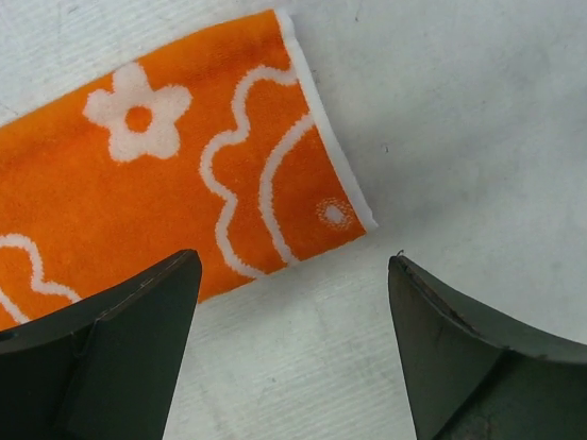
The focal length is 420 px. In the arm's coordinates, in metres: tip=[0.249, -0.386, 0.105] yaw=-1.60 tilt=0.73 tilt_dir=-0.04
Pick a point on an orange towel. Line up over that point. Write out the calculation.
Orange towel: at (200, 147)
Where the gripper would land: (297, 226)
Error right in the picture ≈ -0.051 m
Error up in the picture ≈ 0.041 m
Picture right, in the arm's axes = (cos(yaw), sin(yaw)) = (cos(-1.60), sin(-1.60)) = (-0.029, -1.000)
Picture up, in the arm's axes = (-sin(yaw), cos(yaw)) = (1.000, -0.029)
Move = error right × picture right + error up × picture up = -0.051 × (-0.029, -1.000) + 0.041 × (1.000, -0.029) = (0.042, 0.050) m
Target = tip + move = (0.249, -0.386) + (0.042, 0.050) = (0.291, -0.336) m
Distance to move = √(0.042² + 0.050²) = 0.065 m
Lined up to begin with (within 0.02 m)? 0.065 ≥ 0.02, so no
